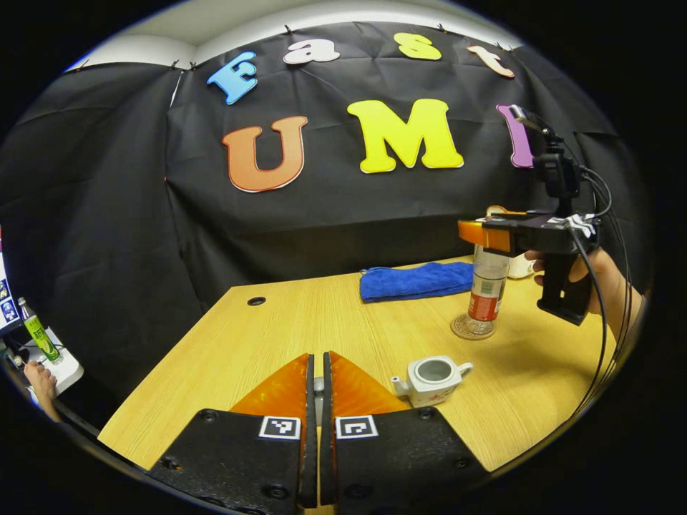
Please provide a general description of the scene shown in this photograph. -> The photograph shows a light wooden table in front of a black curtain decorated with large colourful letters. Several items rest on the table, including a small white pot with a spout, a bottle and a blue cloth. A gripper with orange fingers is in the foreground, and a hand holds another gripper device on the right.
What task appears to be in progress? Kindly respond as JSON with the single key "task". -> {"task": "handling tabletop objects with hand-held grippers"}
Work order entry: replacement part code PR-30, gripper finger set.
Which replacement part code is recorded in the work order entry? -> The recorded replacement part code is PR-30.
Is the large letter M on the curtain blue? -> No, the large letter M on the curtain is yellow.
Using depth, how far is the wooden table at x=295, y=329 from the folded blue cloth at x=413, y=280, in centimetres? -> 31.6 centimeters
